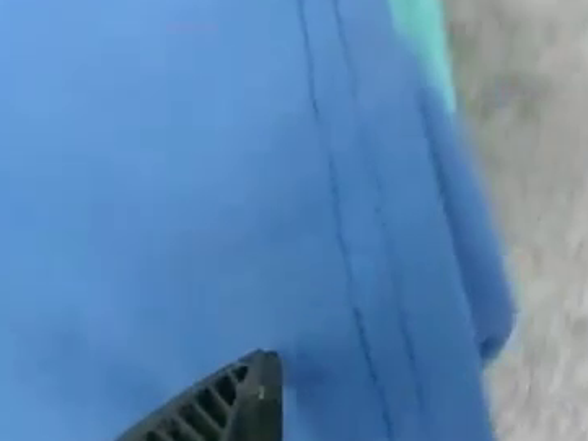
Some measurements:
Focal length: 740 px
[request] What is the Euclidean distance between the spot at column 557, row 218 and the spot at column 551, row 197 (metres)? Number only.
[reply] 0.007
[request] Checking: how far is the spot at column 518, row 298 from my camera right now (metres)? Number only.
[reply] 0.215
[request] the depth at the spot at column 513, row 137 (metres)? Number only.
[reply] 0.219
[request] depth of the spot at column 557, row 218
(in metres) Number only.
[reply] 0.216
